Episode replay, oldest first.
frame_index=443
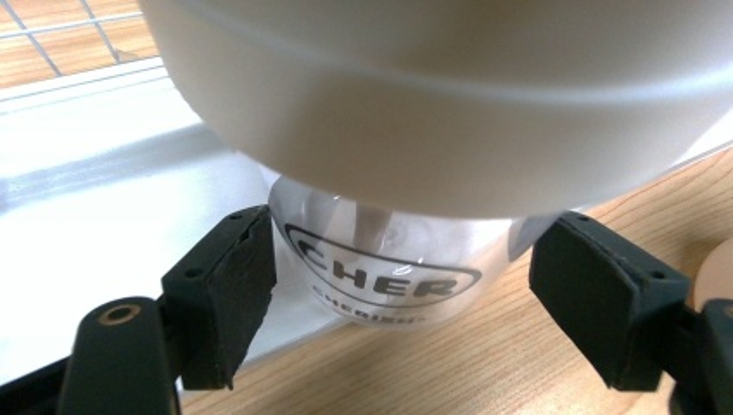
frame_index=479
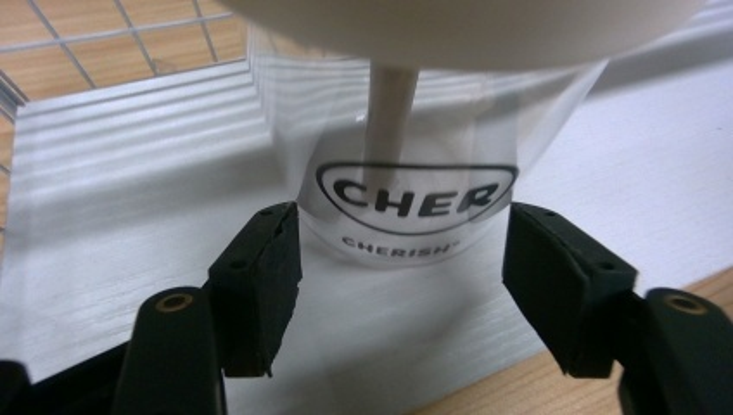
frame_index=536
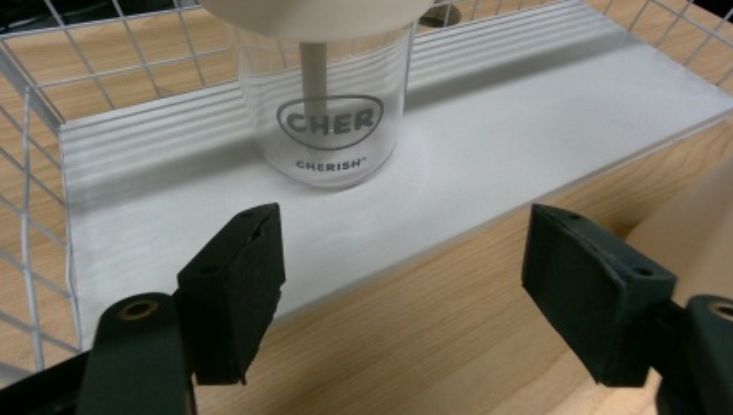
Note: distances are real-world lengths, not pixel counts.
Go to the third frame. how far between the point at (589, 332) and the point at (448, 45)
about 23.5 centimetres
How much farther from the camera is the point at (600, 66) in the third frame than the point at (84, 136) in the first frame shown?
11.0 centimetres
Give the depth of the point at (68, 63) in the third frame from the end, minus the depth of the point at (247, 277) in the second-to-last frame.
12.8 centimetres
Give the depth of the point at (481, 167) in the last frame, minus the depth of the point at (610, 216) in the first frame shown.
3.7 centimetres
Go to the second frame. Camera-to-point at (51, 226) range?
about 12.3 centimetres
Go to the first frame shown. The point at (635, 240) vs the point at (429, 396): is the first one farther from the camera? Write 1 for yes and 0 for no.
1
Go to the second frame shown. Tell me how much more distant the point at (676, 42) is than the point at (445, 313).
about 6.6 centimetres
